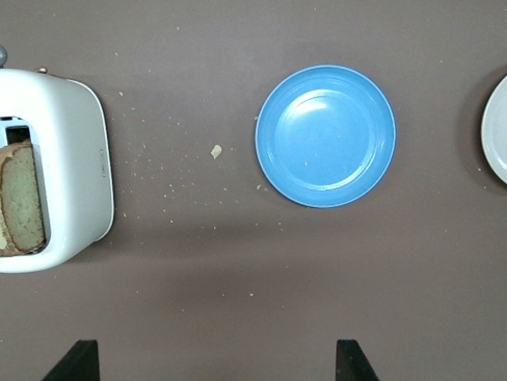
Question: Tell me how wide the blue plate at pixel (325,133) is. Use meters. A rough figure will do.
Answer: The blue plate at pixel (325,133): about 0.20 m.

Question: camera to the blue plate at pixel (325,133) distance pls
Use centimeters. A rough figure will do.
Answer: The blue plate at pixel (325,133) sits about 58 cm away.

